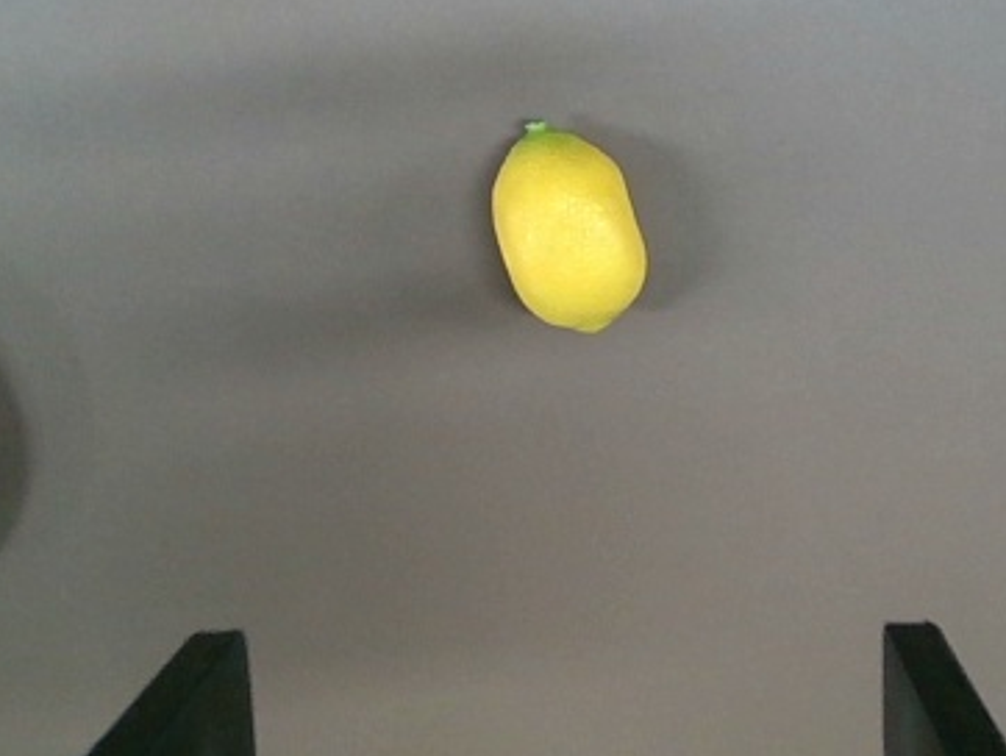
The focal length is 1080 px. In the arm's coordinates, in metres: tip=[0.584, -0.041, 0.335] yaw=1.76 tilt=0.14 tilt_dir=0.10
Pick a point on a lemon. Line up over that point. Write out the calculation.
Lemon: pixel (562, 209)
Spot straight below the gripper: (615, 215)
Error right in the image ≈ -0.022 m
Error up in the image ≈ 0.004 m
Image right, in the arm's axes = (cos(yaw), sin(yaw)) = (cos(1.76), sin(1.76)) = (-0.188, 0.982)
Image up, in the arm's axes = (-sin(yaw), cos(yaw)) = (-0.982, -0.188)
Move = error right * image right + error up * image up = -0.022 * (-0.188, 0.982) + 0.004 * (-0.982, -0.188) = (0.000, -0.022) m
Target = tip + move = (0.584, -0.041) + (0.000, -0.022) = (0.584, -0.063) m
Distance to move = sqrt(0.000^2 + (-0.022)^2) = 0.022 m
Lined up before the move (within 0.02 m)? 0.022 >= 0.02, so no
